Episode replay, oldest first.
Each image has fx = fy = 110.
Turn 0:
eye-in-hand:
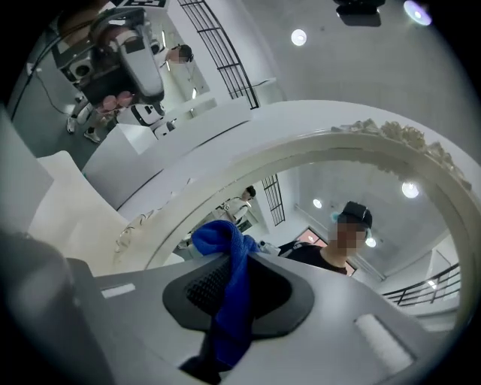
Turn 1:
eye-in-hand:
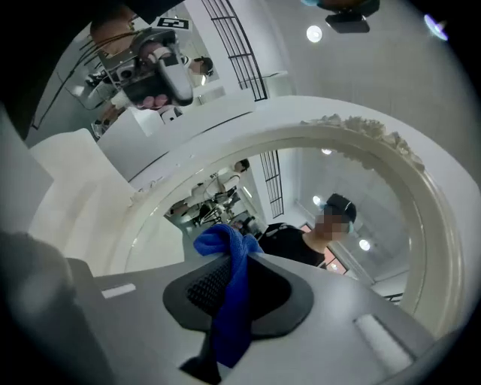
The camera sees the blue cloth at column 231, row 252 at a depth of 9.9 cm.
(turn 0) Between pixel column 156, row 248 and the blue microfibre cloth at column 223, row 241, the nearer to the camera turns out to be the blue microfibre cloth at column 223, row 241.
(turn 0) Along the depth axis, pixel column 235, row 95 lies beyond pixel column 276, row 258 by 286.8 cm.
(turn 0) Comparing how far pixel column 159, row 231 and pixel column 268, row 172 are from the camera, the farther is pixel column 268, row 172.
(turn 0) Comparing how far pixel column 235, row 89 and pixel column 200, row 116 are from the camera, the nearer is pixel column 200, row 116.
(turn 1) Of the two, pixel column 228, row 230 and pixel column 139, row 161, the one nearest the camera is pixel column 228, row 230.
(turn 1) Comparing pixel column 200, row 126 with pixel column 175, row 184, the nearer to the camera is pixel column 175, row 184.
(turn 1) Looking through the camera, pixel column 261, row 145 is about 32.8 cm away.
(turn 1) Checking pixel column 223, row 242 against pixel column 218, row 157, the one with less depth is pixel column 223, row 242.
